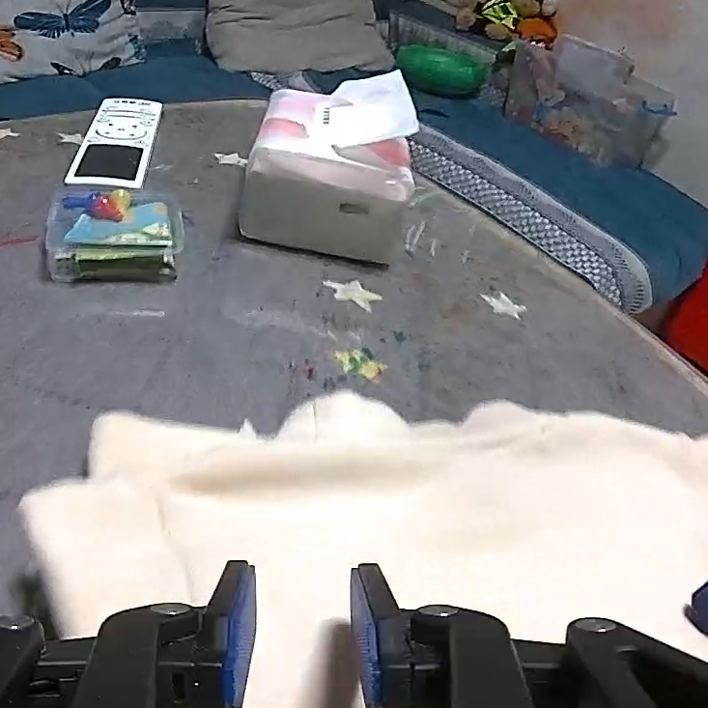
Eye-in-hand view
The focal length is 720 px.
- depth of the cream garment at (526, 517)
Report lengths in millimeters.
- about 225 mm
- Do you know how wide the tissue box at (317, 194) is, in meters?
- about 0.085 m
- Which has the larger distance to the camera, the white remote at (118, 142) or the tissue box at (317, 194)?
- the white remote
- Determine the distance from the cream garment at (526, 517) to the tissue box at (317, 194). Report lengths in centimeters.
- about 20.9 cm
